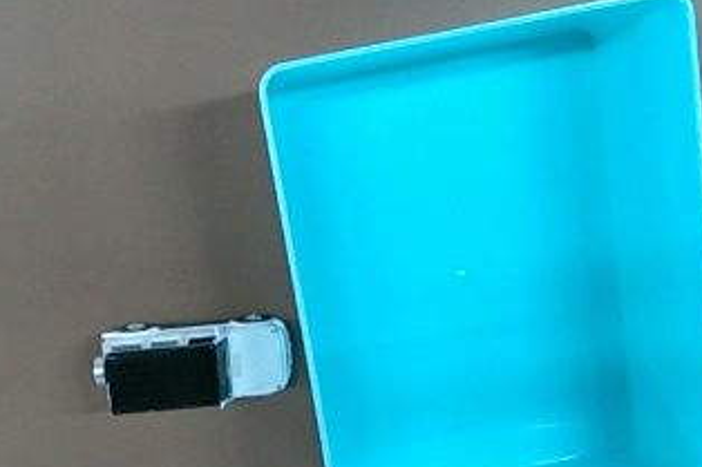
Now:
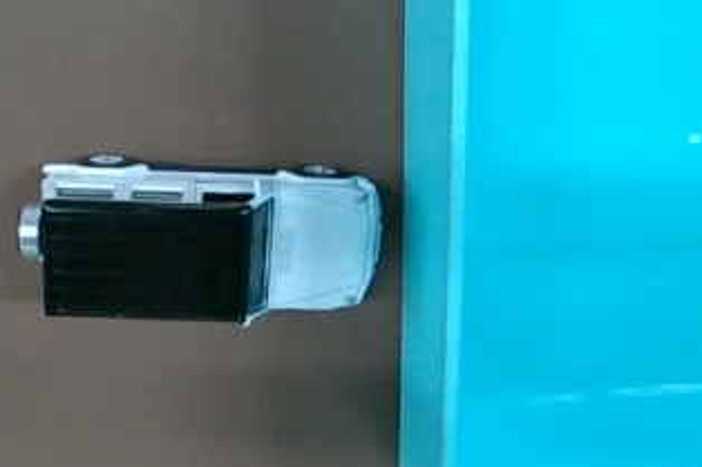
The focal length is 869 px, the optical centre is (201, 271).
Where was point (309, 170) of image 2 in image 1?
[246, 319]
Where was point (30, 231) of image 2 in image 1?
[99, 371]
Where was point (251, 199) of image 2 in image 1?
[214, 339]
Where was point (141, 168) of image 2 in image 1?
[155, 329]
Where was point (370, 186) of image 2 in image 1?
[280, 323]
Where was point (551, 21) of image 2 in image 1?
[363, 220]
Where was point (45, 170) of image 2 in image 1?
[103, 337]
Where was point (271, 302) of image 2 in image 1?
[234, 393]
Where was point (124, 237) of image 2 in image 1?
[148, 368]
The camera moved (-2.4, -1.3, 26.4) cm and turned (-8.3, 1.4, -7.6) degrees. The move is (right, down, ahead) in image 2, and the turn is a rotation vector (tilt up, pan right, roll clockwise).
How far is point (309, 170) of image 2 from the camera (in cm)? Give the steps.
Match in image 1: (246, 319)
Lens distortion: small
With the camera's turn undone = (246, 319) rotated by (8.3, -1.4, 7.6) degrees = (226, 197)
Shift in x = 226 - 309 = -83 px
Pixels from centre = 226 - 201 = 25 px
Depth = (focal length * move right - pixels from centre * move ahead) / shift = (869 * (-2.4) - 25 * 26.4) / (-83) = (-2085.6 - 660) / (-83) = -2745.6 / (-83) = 33.1 cm
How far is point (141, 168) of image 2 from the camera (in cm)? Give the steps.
Match in image 1: (155, 329)
Lens distortion: small
With the camera's turn undone = (155, 329) rotated by (8.3, -1.4, 7.6) degrees = (135, 195)
Shift in y = 195 - 168 = 27 px
Pixels from centre = 195 - 271 = -76 px
Depth = (focal length * move down - pixels from centre * move ahead) / shift = (869 * (-1.3) - (-76) * 26.4) / 27 = (-1129.7 - (-2006.4)) / 27 = 876.7 / 27 = 32.5 cm
